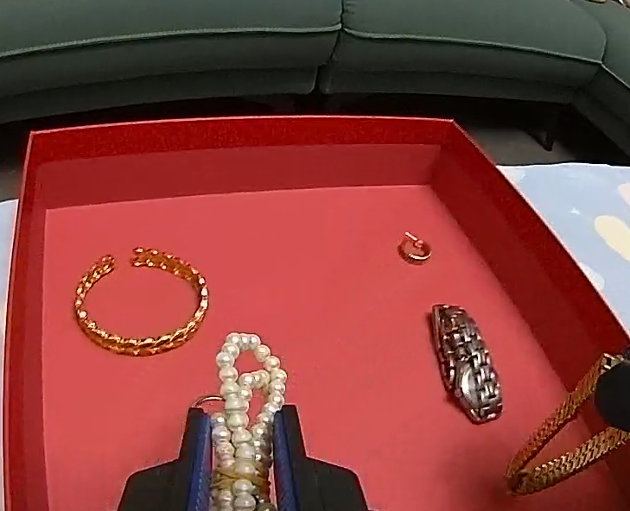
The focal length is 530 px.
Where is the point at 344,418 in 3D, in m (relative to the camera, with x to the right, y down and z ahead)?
(0.013, 0.065, 0.208)

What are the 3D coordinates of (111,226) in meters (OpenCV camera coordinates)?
(-0.102, -0.016, 0.257)

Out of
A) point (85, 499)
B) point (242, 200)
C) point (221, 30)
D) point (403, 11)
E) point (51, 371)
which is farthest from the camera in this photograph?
point (403, 11)

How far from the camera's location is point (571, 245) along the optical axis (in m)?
0.33

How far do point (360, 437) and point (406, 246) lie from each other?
0.12 meters

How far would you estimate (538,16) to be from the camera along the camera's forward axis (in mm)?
958

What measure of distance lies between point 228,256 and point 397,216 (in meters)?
0.10

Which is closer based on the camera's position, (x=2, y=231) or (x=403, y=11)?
(x=2, y=231)

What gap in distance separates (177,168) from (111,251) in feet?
0.19

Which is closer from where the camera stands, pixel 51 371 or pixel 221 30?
pixel 51 371

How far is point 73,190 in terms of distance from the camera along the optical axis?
255mm

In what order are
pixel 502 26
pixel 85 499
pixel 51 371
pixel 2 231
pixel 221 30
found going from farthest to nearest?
1. pixel 502 26
2. pixel 221 30
3. pixel 2 231
4. pixel 51 371
5. pixel 85 499

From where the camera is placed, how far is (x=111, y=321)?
21.7 centimetres

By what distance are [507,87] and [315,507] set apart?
3.621 ft

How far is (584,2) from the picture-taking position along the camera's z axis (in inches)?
45.07

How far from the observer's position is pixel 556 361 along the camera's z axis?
246mm

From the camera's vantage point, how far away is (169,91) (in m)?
0.78

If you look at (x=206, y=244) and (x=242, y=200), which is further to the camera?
(x=242, y=200)

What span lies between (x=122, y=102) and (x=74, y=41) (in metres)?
0.14

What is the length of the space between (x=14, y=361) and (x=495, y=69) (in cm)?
100.3

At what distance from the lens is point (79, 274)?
0.23 m

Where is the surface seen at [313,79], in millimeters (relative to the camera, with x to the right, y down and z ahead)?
(2, -307, 905)

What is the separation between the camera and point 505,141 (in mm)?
1288
